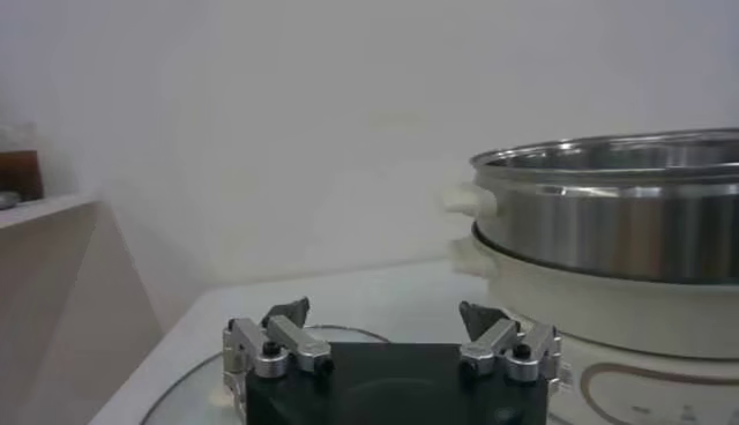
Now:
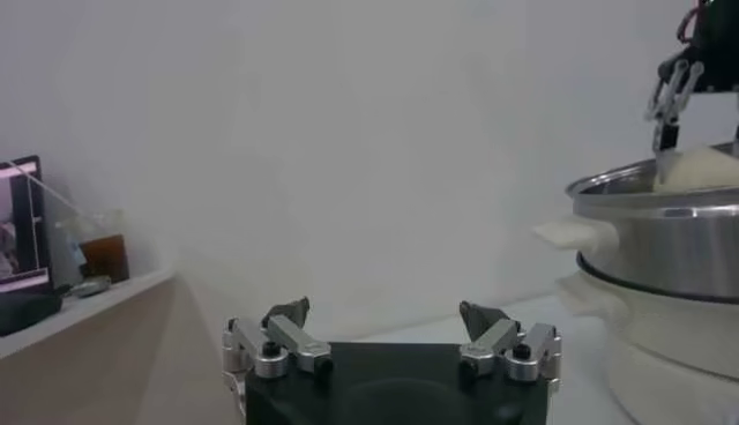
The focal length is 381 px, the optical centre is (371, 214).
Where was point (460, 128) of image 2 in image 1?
[401, 87]
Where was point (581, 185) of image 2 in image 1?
[487, 157]
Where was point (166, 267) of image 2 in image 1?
[88, 191]
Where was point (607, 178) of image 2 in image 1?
[513, 154]
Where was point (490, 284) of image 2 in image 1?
[411, 241]
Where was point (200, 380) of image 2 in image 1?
[120, 306]
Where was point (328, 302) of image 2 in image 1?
[255, 242]
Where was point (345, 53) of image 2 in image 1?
out of view
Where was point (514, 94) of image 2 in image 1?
[458, 60]
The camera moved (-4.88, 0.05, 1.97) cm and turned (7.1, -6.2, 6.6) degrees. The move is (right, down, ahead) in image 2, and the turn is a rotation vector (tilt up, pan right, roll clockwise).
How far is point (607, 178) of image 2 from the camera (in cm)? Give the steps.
Match in image 1: (513, 154)
Lens distortion: small
Without the rotation = (513, 154) rotated by (-7.1, 6.2, -6.6) degrees = (554, 181)
Disparity in x = 554 − 607 = -53 px
Pixels from centre = 554 − 371 = 183 px
Depth = (focal length × move right − pixels from centre × move ahead) / disparity = (381 × (-4.88) − 183 × 1.97) / (-53) = (-1859.28 − 360.51) / (-53) = -2219.79 / (-53) = 41.9 cm
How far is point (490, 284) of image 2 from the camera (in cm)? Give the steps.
Match in image 1: (411, 241)
Lens distortion: small
Without the rotation = (411, 241) rotated by (-7.1, 6.2, -6.6) degrees = (460, 283)
Disparity in x = 460 − 490 = -30 px
Pixels from centre = 460 − 371 = 89 px
Depth = (focal length × move right − pixels from centre × move ahead) / disparity = (381 × (-4.88) − 89 × 1.97) / (-30) = (-1859.28 − 175.33) / (-30) = -2034.61 / (-30) = 67.8 cm
